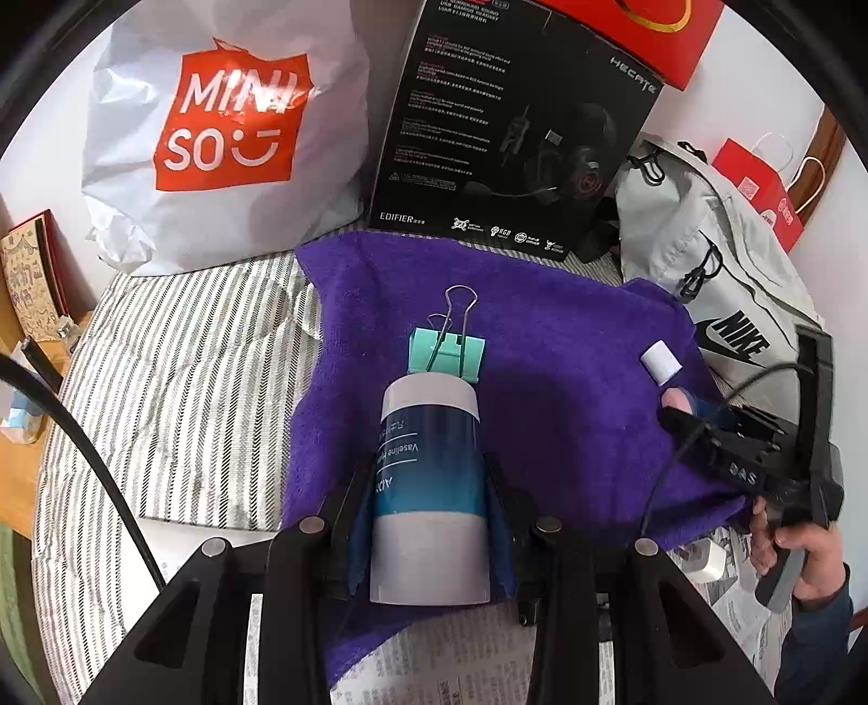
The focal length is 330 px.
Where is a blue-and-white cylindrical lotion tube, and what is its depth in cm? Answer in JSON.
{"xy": [429, 546], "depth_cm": 8.0}
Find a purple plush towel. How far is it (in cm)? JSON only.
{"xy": [568, 395], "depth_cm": 21.1}
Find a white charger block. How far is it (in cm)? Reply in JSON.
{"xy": [658, 358], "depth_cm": 23.7}
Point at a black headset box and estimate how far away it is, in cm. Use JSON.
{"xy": [519, 113], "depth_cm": 18.7}
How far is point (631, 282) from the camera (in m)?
0.284
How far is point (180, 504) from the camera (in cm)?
12.0
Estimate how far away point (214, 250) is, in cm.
18.4
